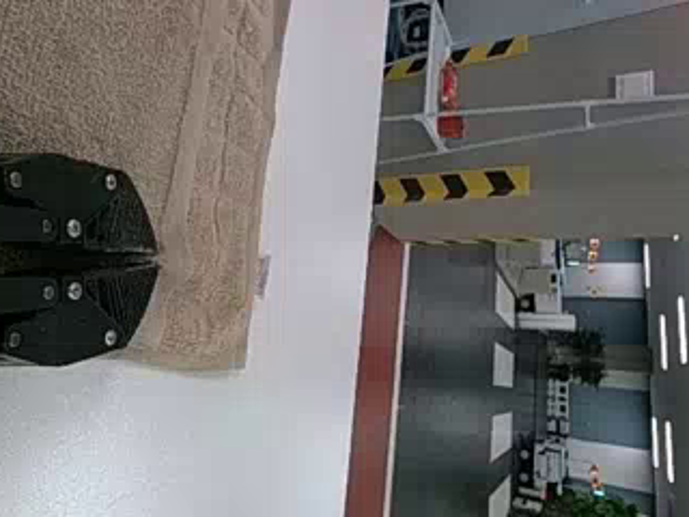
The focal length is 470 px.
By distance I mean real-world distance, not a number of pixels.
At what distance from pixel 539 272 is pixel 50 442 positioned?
8665mm

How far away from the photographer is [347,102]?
0.392 m

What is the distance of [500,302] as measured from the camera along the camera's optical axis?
6.731 metres

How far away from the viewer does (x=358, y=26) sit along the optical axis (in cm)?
41.2

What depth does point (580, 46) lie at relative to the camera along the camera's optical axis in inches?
78.30

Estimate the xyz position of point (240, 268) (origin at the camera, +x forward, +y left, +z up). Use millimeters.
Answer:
(258, 59, -5)

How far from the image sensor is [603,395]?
1248.0 centimetres

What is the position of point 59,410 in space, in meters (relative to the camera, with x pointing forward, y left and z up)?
(0.170, 0.109, -0.058)

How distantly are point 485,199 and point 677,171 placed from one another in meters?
0.672

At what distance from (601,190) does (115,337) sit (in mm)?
2111

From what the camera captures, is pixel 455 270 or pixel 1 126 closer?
pixel 1 126

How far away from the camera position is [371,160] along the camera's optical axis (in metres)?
0.433

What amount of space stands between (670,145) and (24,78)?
2.060 metres

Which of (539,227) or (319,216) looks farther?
(539,227)

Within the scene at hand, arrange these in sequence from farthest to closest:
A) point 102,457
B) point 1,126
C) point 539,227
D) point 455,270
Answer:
point 455,270, point 539,227, point 102,457, point 1,126

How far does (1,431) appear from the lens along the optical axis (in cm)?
15.2

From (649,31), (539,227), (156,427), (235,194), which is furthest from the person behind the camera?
(539,227)

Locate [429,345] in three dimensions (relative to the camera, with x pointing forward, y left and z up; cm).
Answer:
(357.3, -63.1, -65.6)

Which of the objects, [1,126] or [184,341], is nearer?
[1,126]

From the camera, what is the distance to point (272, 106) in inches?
11.25

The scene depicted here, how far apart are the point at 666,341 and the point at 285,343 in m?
12.209

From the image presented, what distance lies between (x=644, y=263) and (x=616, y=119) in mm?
12444

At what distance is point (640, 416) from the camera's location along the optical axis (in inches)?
475.83
